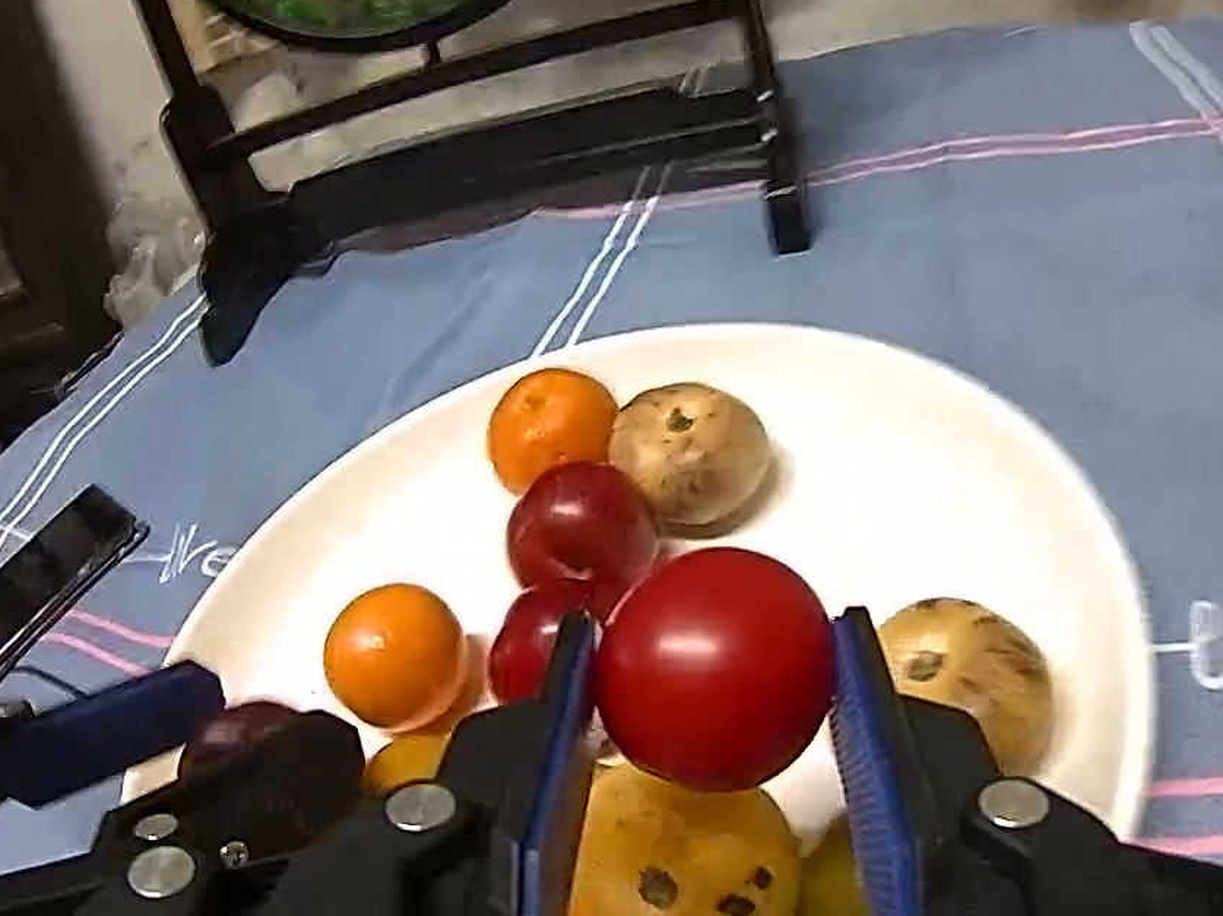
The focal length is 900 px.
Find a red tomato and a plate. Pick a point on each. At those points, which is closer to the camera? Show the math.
Red tomato: pixel (715, 669), depth ≈ 10.3 cm
Plate: pixel (1026, 509), depth ≈ 20.6 cm
Comparison: 10.3 < 20.6
Closer: red tomato
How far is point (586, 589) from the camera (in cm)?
20.3
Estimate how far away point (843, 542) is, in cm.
23.7
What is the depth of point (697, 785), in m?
0.105
